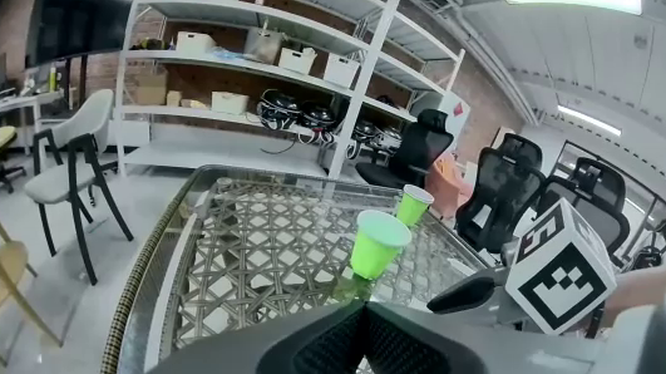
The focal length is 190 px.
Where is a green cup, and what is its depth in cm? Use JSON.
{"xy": [380, 252], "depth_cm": 22.3}
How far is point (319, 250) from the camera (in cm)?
29.4
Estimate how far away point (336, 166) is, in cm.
180.2
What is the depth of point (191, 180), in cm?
30.0
